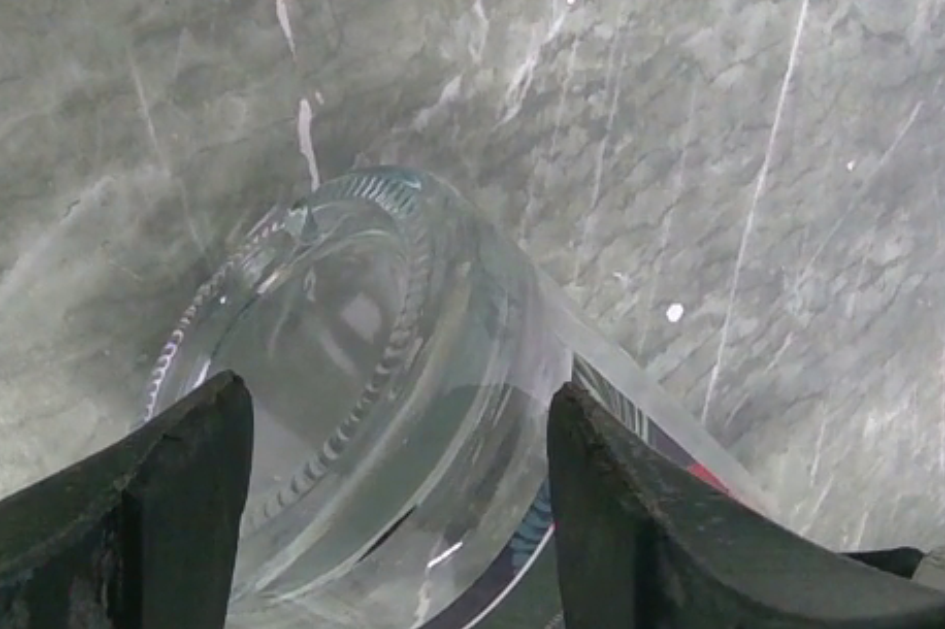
1. What's the forward offset of the silver-capped green bottle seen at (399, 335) from the fingertips along the tool axis?
1.4 centimeters forward.
2. Looking at the image, how far left or right of the fingertips is the silver-capped green bottle?
0.1 centimeters to the left, roughly.
